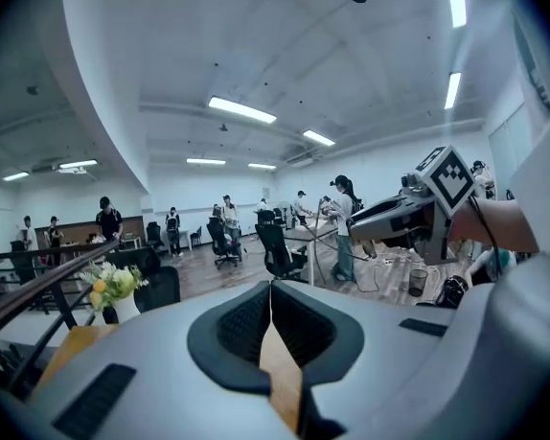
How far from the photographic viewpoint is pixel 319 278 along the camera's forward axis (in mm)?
2344

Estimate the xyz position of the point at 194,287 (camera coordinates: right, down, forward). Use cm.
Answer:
(-146.2, 126.2, 232.8)

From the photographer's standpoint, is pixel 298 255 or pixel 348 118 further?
pixel 348 118

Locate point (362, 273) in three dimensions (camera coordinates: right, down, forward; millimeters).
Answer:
(1529, 942, 2257)

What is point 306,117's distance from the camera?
11.734 feet

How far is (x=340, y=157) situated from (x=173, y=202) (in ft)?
20.94

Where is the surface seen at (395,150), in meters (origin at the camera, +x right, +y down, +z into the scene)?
(3.753, -2.108, 3.484)

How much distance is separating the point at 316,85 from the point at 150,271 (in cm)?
404.9

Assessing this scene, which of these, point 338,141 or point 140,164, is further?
point 338,141

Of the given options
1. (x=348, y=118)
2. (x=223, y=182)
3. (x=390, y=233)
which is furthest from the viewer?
(x=223, y=182)

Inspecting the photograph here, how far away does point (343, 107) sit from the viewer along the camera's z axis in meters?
3.17

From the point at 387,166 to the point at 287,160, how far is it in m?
3.70

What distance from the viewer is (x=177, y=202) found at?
466.9 centimetres

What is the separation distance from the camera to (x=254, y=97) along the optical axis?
2588mm

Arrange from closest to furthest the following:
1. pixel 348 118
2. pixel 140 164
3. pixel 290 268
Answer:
pixel 290 268, pixel 140 164, pixel 348 118

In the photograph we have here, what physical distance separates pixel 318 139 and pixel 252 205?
4.17m

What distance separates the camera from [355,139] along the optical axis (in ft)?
13.30

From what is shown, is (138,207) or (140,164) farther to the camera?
(138,207)

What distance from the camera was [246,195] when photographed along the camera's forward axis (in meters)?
6.44

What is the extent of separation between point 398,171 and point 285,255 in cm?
445.1

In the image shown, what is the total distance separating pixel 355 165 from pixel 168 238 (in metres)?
6.76

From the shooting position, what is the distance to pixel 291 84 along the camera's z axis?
2.34m

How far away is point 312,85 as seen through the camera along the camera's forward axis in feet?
7.86
